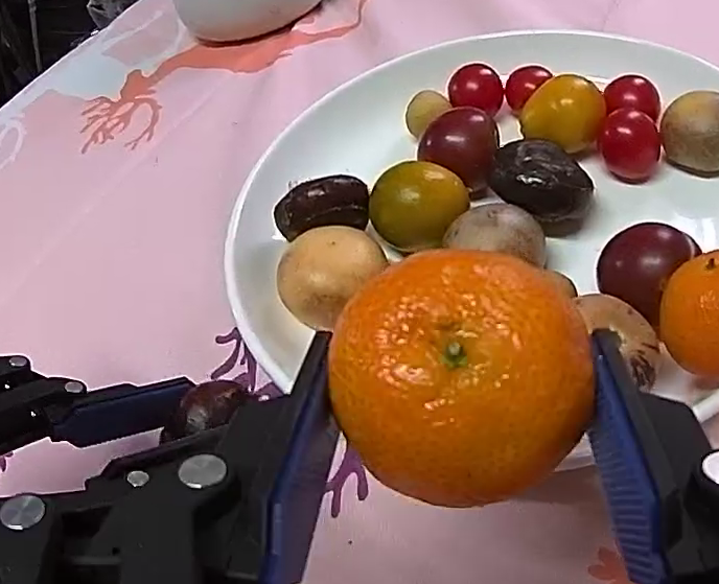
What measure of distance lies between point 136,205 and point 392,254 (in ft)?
0.584

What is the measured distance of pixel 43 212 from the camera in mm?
392

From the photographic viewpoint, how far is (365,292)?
0.111 m

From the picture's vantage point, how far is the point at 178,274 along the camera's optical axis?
0.325 metres

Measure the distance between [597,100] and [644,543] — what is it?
0.246 metres

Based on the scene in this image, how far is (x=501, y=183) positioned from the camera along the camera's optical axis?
0.260 m

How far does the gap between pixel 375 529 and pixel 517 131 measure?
210mm

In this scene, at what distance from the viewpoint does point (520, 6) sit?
0.397 meters

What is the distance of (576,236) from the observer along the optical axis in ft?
0.874

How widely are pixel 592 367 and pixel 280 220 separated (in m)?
0.191

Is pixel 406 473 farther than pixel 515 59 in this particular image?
No

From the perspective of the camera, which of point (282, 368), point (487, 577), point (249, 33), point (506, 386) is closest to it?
point (506, 386)

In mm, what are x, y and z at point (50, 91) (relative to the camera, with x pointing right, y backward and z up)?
(-276, -498, 160)

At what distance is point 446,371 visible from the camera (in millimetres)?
97

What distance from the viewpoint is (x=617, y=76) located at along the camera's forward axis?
30.6 centimetres

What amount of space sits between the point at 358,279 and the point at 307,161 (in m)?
0.101

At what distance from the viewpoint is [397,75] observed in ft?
1.118

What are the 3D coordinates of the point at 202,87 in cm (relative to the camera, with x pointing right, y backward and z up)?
(-11.9, -44.5, 14.5)

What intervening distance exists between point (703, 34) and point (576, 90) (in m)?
0.134

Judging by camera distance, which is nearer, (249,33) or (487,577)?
(487,577)

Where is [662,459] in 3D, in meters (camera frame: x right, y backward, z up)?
(0.039, -0.078, -0.024)

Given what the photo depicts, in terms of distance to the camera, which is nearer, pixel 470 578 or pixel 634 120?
pixel 470 578

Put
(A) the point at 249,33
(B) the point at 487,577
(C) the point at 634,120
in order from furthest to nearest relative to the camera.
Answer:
(A) the point at 249,33, (C) the point at 634,120, (B) the point at 487,577
